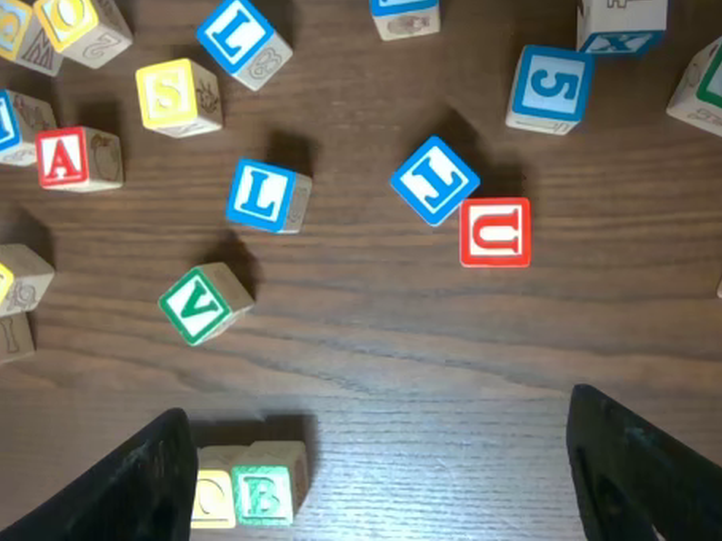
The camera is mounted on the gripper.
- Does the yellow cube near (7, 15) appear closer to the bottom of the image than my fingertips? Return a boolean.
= false
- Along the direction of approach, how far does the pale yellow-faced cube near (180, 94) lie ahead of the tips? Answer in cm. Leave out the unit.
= 18.9
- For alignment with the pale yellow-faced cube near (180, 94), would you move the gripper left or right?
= left
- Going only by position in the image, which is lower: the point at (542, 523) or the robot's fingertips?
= the point at (542, 523)
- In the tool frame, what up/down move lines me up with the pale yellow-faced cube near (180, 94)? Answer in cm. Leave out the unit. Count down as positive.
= -3.7
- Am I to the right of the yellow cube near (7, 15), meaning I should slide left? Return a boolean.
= true
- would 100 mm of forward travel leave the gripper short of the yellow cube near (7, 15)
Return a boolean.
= true
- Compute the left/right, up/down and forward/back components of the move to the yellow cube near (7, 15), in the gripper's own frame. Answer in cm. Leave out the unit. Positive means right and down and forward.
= [-18.8, -7.3, 22.2]
